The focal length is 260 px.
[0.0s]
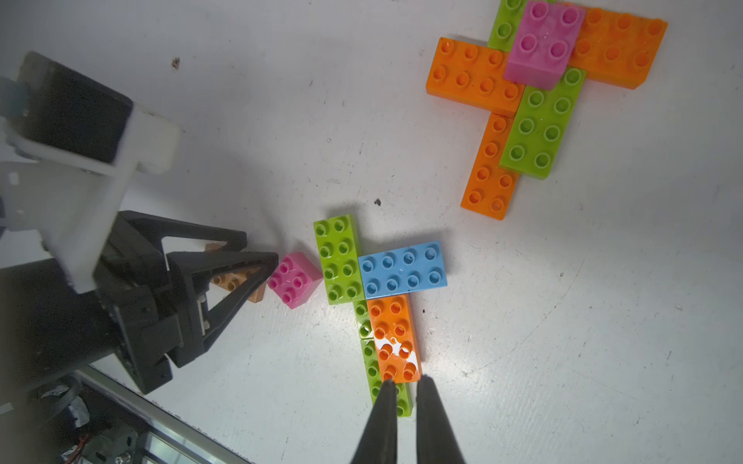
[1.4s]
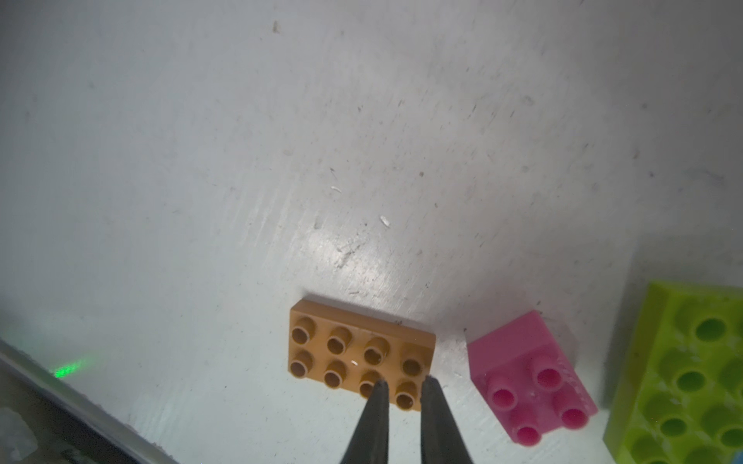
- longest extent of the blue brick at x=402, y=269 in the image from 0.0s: 6.2cm.
